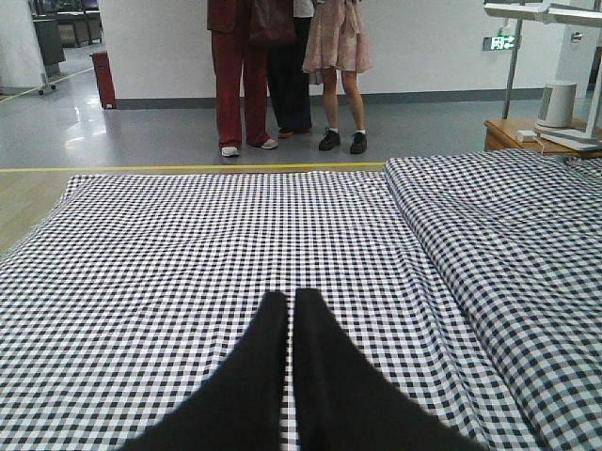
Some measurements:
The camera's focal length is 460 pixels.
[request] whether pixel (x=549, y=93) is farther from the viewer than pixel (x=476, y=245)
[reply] yes
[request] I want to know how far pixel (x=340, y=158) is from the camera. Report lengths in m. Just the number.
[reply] 3.22
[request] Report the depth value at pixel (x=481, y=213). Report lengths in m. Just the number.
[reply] 1.07
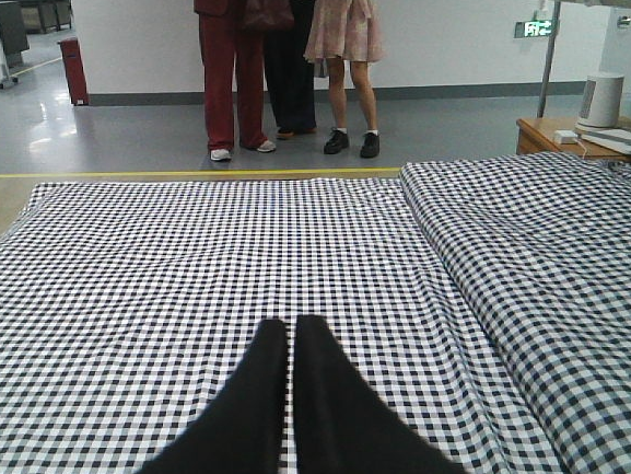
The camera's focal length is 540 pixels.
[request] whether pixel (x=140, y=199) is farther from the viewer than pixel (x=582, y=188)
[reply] yes
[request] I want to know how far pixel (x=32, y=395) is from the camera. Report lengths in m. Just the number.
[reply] 0.75
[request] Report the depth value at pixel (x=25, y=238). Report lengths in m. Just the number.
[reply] 1.21
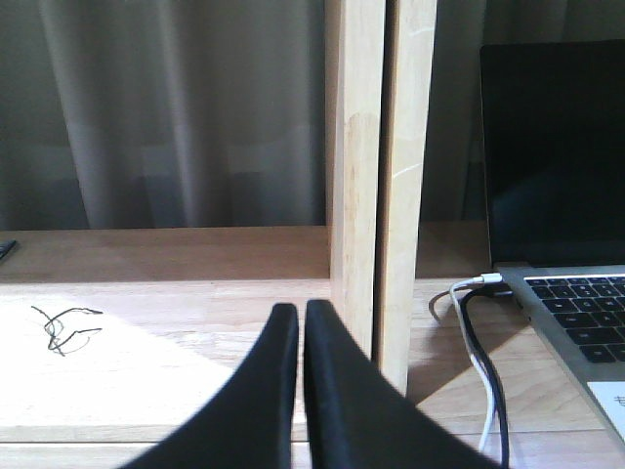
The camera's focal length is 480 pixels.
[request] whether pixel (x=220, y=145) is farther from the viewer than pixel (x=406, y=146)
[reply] yes
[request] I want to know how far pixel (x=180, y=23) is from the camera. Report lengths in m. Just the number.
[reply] 0.56
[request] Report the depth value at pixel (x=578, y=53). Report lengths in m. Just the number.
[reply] 0.47
